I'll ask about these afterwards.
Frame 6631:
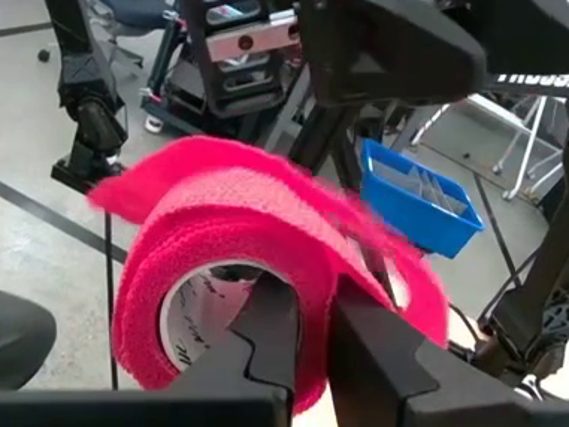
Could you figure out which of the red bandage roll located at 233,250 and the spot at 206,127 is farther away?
The spot at 206,127
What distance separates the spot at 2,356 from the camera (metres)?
Approx. 0.63 meters
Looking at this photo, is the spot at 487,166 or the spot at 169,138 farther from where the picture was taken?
The spot at 487,166
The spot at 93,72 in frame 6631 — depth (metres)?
Approx. 0.54 meters
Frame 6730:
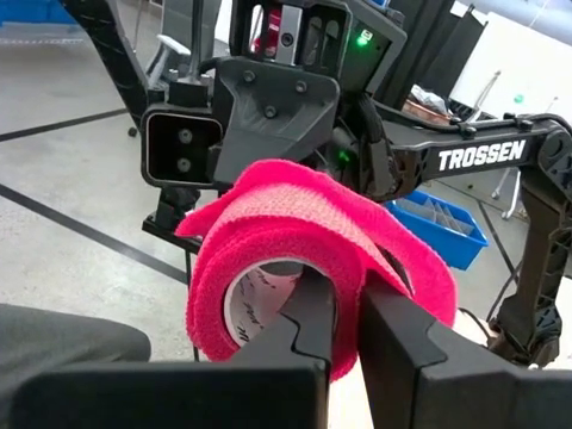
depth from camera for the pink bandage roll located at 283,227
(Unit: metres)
Approx. 0.09 meters
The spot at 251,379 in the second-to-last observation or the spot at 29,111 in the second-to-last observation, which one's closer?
The spot at 251,379 in the second-to-last observation
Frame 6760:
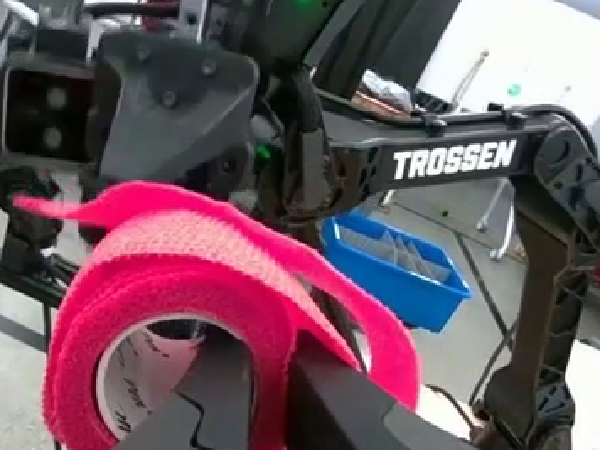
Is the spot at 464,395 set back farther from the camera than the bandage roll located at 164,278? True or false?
True
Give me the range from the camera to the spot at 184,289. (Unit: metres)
Approx. 0.08 meters
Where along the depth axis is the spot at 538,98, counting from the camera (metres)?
Approx. 4.54 meters
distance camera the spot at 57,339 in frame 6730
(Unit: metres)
Approx. 0.66 meters
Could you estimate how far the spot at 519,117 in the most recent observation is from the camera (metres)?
Approx. 0.41 meters
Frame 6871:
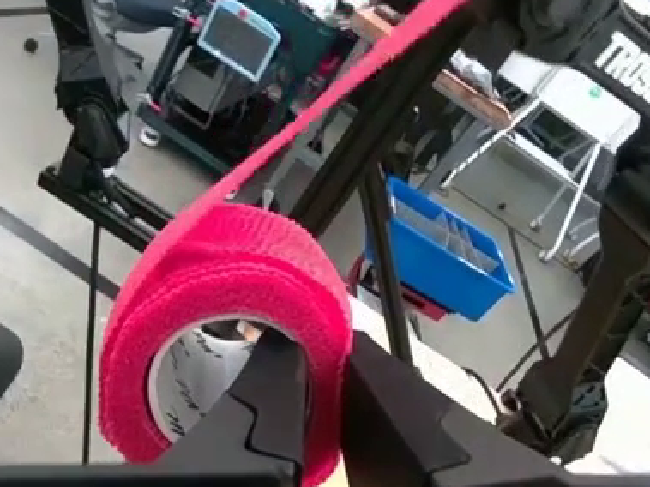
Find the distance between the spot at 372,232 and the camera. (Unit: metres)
Approx. 0.56 meters
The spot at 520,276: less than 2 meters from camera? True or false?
False
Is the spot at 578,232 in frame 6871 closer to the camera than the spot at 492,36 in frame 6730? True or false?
False
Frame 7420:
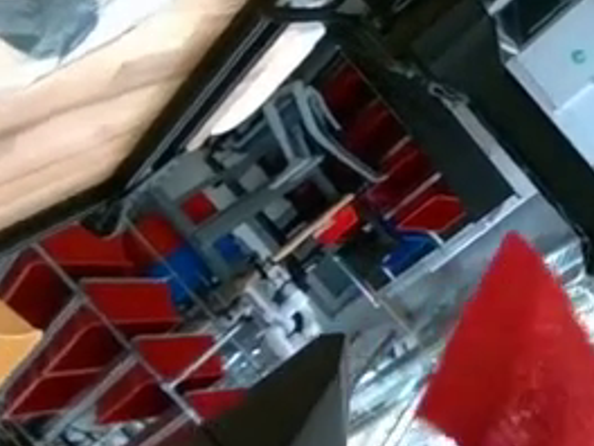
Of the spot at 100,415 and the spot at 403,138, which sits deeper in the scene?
The spot at 403,138
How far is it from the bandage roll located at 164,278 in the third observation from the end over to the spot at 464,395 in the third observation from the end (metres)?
Approx. 2.73 meters
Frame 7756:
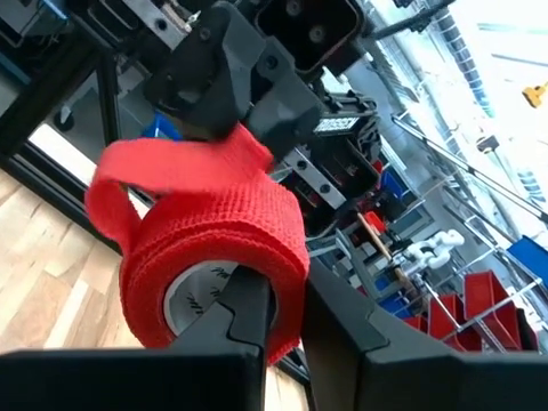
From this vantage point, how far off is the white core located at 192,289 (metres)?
Approx. 0.10 meters
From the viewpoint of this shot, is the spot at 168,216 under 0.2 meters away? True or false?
True
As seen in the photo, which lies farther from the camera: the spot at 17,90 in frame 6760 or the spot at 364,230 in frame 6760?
The spot at 364,230 in frame 6760
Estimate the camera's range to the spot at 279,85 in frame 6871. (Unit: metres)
Approx. 2.44 meters
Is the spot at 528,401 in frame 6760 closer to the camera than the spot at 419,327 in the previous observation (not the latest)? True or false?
True
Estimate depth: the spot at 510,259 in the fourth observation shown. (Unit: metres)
Approx. 4.11 meters
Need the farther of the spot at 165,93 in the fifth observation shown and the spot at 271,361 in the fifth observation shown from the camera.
The spot at 271,361 in the fifth observation shown
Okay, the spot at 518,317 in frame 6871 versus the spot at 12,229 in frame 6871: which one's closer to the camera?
The spot at 12,229 in frame 6871
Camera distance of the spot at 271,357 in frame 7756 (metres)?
Approx. 0.10 meters
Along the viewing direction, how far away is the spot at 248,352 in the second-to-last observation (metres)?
Approx. 3.60 meters
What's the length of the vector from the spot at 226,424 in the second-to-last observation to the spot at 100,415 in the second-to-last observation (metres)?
Approx. 3.47 meters
